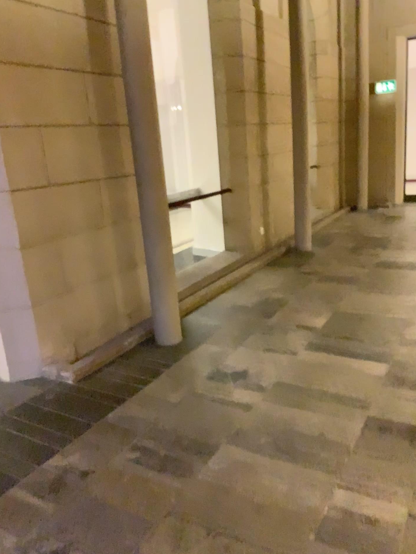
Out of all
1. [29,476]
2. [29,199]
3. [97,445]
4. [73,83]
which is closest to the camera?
[29,476]

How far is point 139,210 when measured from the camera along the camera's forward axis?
11.5 ft

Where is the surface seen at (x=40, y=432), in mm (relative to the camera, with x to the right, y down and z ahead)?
(-940, 874, 2661)

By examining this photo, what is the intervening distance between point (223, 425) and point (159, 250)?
144 cm

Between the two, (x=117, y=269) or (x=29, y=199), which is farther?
(x=117, y=269)

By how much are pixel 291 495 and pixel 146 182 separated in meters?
2.27

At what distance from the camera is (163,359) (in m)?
3.50

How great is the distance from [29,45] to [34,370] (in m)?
2.19

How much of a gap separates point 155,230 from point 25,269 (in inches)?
37.1

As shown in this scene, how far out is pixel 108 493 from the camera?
7.08 ft

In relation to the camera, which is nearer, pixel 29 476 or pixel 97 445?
pixel 29 476

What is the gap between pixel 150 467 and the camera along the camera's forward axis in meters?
2.31

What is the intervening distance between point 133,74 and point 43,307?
177cm

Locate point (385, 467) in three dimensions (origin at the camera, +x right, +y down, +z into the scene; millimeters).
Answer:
(825, 884, 2201)

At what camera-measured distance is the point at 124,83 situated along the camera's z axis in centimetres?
380

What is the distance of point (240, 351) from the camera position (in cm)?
354

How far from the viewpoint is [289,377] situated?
310cm

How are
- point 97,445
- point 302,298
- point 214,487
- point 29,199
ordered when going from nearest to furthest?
1. point 214,487
2. point 97,445
3. point 29,199
4. point 302,298

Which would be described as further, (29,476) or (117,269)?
(117,269)

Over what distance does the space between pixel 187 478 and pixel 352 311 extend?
2.45 meters

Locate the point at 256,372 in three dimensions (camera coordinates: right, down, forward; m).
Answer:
(0.33, 0.65, 3.19)

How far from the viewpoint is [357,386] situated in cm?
292

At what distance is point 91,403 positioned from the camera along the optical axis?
2.94 metres
